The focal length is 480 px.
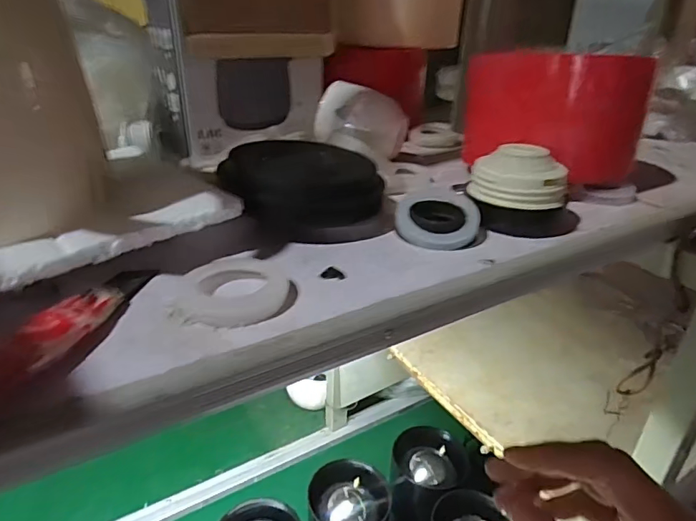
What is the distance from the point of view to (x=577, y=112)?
15.42 inches

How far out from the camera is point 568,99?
387 millimetres

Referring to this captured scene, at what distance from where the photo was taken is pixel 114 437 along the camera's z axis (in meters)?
0.176

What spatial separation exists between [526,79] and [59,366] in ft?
1.223

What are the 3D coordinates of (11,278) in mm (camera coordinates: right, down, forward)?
(-160, 9, 228)

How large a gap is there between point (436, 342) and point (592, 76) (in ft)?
1.929

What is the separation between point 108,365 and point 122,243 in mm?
84

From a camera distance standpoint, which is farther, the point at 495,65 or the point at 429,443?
the point at 429,443

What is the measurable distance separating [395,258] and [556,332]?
75.6 centimetres

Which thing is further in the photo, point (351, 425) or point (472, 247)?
point (351, 425)

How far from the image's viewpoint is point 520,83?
1.263 feet

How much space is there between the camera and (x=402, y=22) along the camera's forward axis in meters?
0.556

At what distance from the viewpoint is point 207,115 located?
470 mm

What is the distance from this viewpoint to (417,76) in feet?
1.918

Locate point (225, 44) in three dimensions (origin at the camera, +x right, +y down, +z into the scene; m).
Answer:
(-0.115, -0.204, 0.450)

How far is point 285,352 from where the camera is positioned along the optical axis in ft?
0.729

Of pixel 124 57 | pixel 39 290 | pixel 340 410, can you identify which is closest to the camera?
pixel 39 290

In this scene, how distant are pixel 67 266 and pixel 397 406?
1.026 metres

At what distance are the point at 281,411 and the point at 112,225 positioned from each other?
2.931 ft

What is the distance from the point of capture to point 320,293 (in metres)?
0.270

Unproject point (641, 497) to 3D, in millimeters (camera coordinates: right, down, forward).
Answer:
(129, 104, 209)

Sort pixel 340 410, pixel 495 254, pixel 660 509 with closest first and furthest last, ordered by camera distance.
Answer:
pixel 660 509 < pixel 495 254 < pixel 340 410

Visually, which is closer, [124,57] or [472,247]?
[472,247]
